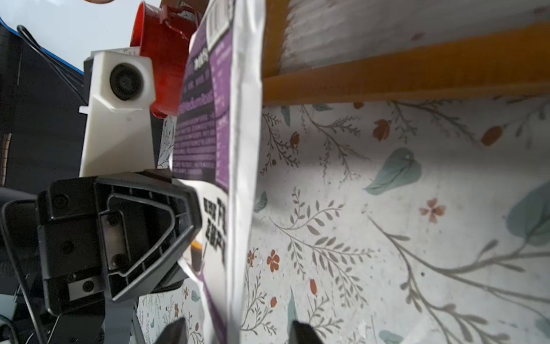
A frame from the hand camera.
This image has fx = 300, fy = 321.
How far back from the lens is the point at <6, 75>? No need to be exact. 0.40 m
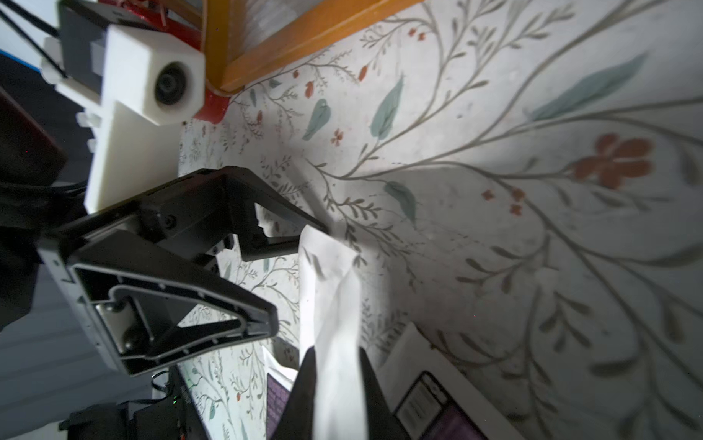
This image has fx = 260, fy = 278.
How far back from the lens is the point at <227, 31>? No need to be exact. 0.24 m
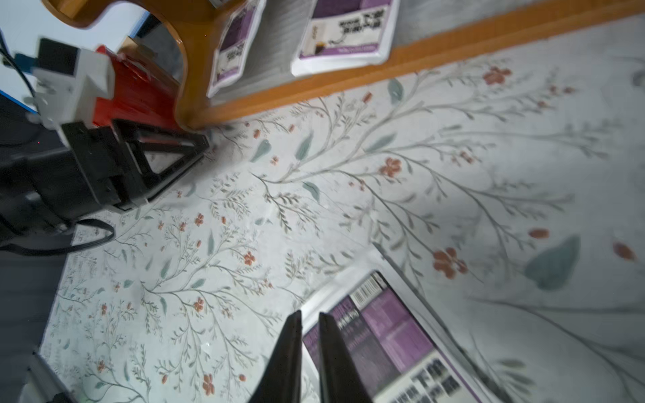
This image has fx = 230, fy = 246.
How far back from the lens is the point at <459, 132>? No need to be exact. 0.16 m
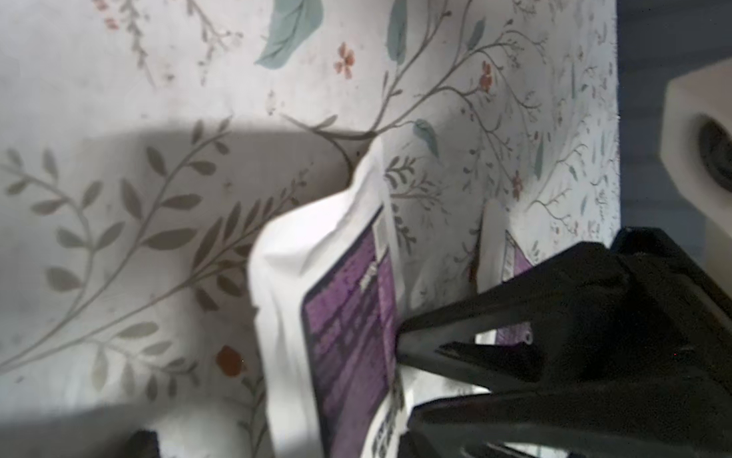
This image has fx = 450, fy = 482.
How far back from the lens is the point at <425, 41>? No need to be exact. 0.19 m
